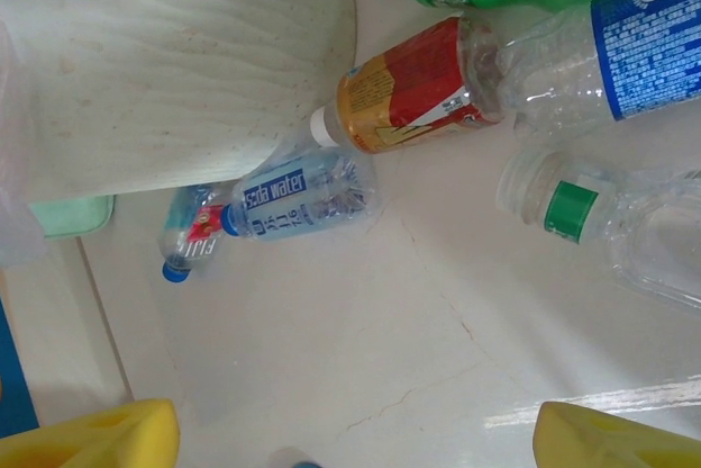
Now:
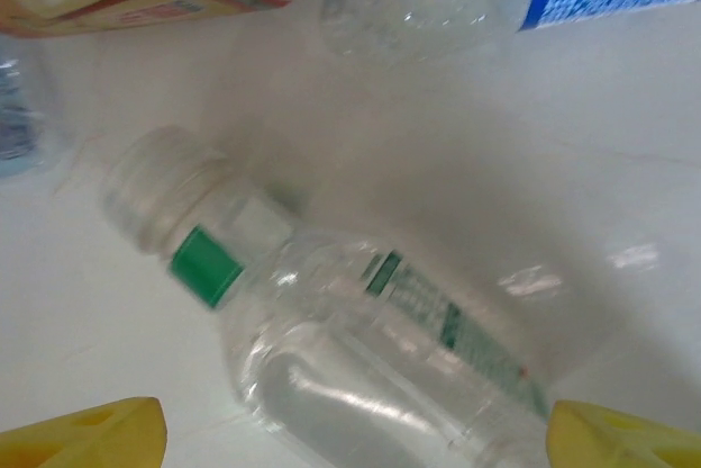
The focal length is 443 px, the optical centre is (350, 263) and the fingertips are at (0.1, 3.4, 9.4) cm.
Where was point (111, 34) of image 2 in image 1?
[408, 147]
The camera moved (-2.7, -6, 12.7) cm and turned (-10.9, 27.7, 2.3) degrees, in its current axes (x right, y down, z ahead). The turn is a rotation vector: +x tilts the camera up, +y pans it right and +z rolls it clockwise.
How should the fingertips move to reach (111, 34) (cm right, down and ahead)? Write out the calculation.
Same point in image 1: (408, 147)
Lens distortion: small
With the camera's turn undone = (408, 147) rotated by (10.9, -27.7, -2.3) degrees = (174, 41)
Shift in x = 174 - 111 = 63 px
Pixels from centre = 174 - 350 = -176 px
Depth = (focal length × move right - pixels from centre × move ahead) / shift = (443 × (-2.7) - (-176) × 12.7) / 63 = (-1196.1 - (-2235.2)) / 63 = 1039.1 / 63 = 16.5 cm
Right of the camera = (x - centre x) × depth / focal length = (111 - 350) × 16.5 / 443 = -8.9 cm
Down from the camera = (y - centre y) × depth / focal length = (34 - 263) × 16.5 / 443 = -8.5 cm
From the fingertips = (right, down, depth) - fingertips = (-8.9, -8.5, 16.5) - (0.1, 3.4, 9.4) = (-9.0, -11.9, 7.1) cm
Between the fingers? no
